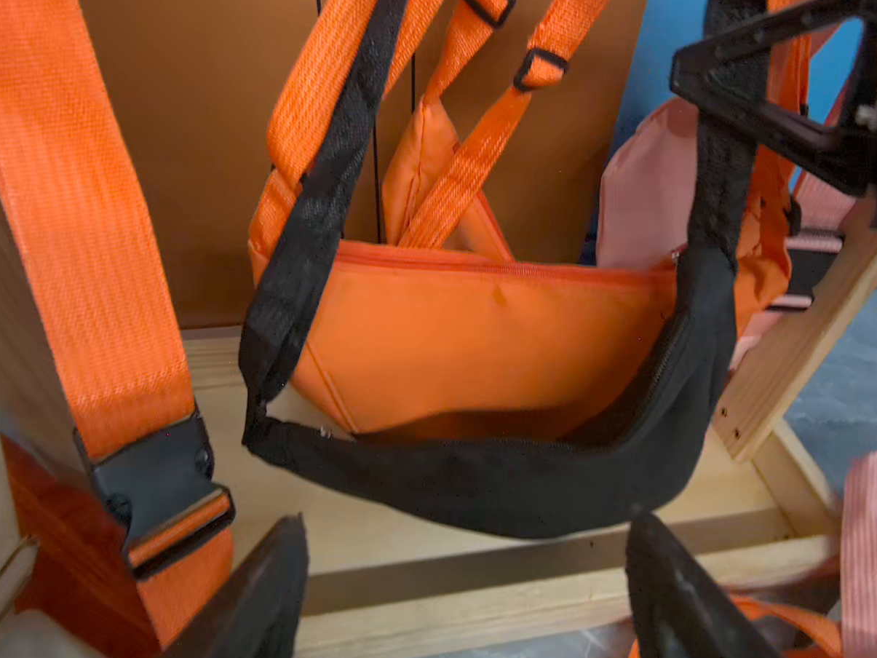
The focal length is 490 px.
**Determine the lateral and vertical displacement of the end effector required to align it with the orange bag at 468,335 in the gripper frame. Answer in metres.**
Move 0.001 metres left and 0.078 metres down.

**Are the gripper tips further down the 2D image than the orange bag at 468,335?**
Yes.

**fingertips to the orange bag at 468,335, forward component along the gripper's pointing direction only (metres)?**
0.179 metres or so.

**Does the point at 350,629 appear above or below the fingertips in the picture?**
In the picture, the point at 350,629 is below the fingertips.

